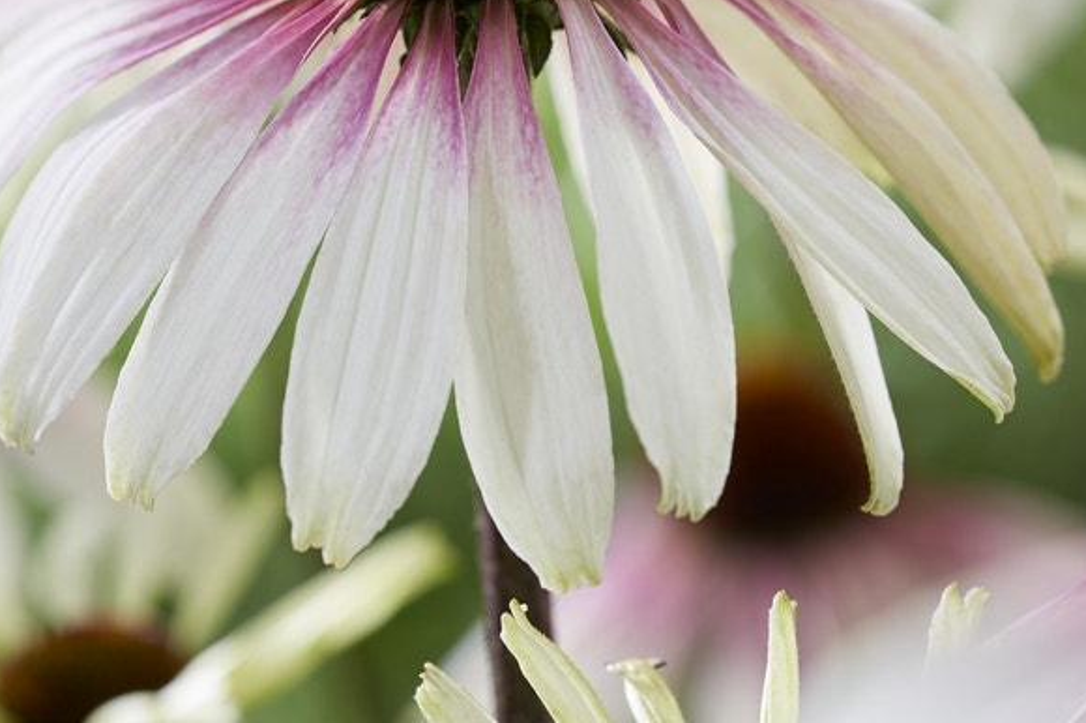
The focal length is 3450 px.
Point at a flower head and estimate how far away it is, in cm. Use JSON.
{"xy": [459, 175], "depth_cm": 25.7}
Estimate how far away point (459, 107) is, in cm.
26.4
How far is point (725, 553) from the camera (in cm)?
45.9
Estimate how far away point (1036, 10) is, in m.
0.420
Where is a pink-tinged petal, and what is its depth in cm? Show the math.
Pixel: (530, 334)
Edges: (491, 2), (558, 587)
Apparent size = √((558 − 491)² + (587 − 2)²) = 589 px
Real size ≈ 4.2 cm
Distance from the camera = focal length × real size / apparent size = 3450 × 4.2 / 589 = 24.6 cm
